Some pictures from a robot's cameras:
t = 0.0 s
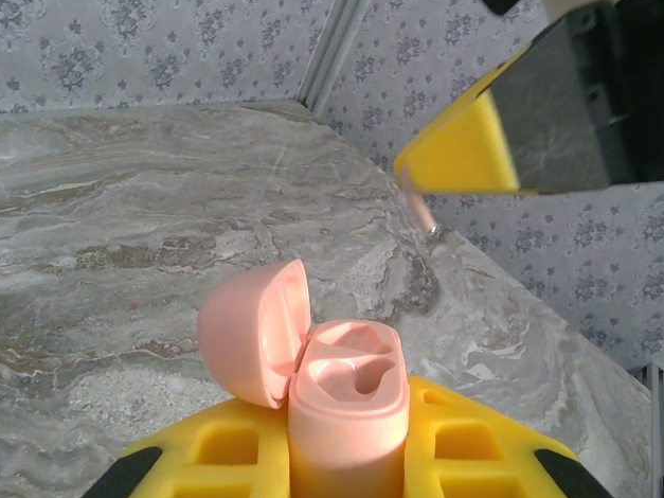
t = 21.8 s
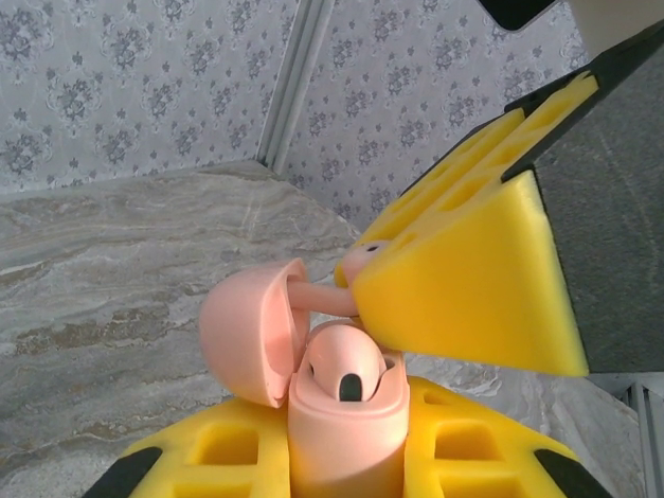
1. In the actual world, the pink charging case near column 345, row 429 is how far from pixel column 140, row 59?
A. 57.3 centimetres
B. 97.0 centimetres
A
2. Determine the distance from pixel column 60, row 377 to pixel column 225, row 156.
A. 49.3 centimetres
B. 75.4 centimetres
A
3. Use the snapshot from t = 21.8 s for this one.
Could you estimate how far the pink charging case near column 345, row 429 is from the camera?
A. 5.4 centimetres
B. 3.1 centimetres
A
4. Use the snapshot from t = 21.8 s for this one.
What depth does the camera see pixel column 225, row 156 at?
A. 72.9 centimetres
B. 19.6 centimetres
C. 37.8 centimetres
A
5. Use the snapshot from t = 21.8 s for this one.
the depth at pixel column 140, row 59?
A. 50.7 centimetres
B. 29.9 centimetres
A
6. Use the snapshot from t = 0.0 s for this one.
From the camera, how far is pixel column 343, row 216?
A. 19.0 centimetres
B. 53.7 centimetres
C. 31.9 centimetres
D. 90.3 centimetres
B
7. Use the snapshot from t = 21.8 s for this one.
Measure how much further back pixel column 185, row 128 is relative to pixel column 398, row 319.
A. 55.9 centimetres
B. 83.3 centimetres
A
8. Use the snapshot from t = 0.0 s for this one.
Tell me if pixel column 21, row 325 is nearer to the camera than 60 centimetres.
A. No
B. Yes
B
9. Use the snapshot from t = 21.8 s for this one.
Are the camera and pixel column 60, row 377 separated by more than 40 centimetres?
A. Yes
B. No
B
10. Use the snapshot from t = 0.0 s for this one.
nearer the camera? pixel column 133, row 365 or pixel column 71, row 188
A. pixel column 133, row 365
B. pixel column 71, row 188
A
